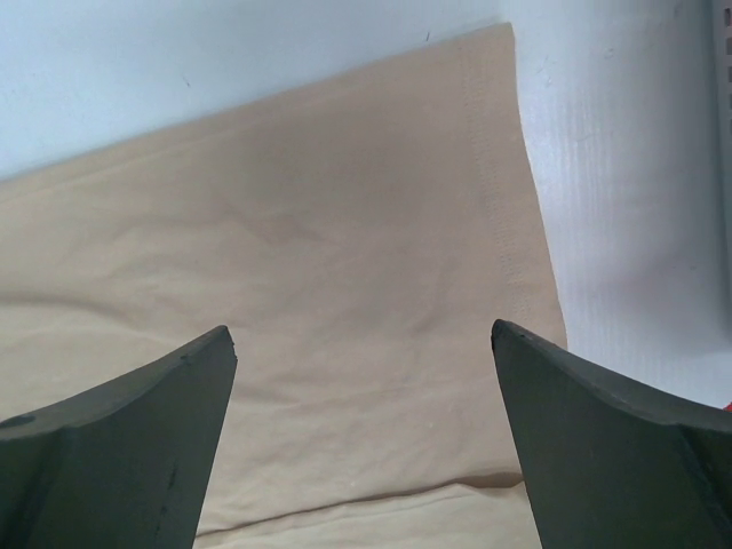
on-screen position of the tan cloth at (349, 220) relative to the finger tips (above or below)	above
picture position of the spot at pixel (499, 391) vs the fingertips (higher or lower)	lower
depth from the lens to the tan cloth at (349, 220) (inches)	8.7
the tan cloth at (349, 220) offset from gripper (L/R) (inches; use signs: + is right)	-0.3
